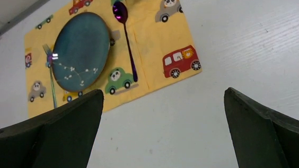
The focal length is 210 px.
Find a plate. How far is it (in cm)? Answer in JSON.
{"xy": [80, 50], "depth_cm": 56.9}
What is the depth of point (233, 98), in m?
0.13
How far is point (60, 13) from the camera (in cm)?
65.2
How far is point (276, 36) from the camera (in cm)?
36.3
